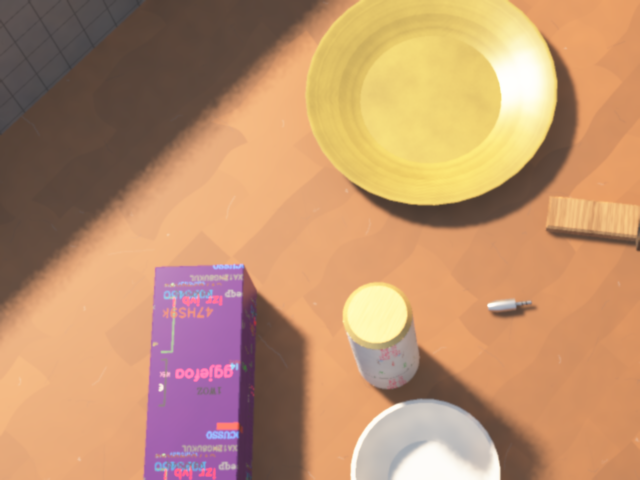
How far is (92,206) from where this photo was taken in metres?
1.194

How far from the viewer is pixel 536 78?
3.835 ft

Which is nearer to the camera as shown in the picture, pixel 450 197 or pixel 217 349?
pixel 217 349

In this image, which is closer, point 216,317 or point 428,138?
point 216,317

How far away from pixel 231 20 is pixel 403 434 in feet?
1.419

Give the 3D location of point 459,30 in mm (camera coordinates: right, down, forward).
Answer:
(129, -193, 1206)

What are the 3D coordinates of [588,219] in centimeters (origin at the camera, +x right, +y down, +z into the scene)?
(23.1, -1.8, 112.4)

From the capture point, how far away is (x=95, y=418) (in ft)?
3.688

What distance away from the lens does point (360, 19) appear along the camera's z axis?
3.962 ft

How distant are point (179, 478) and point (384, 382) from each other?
185mm

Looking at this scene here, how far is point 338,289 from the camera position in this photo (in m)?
1.140

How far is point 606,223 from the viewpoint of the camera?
1121mm

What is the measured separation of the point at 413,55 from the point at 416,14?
0.129ft

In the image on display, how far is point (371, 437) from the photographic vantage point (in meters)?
1.065

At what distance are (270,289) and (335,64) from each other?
0.716 feet

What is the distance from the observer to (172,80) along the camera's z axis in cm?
122.9

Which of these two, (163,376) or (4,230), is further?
(4,230)

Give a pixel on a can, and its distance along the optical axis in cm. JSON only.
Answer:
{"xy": [382, 334], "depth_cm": 98.2}
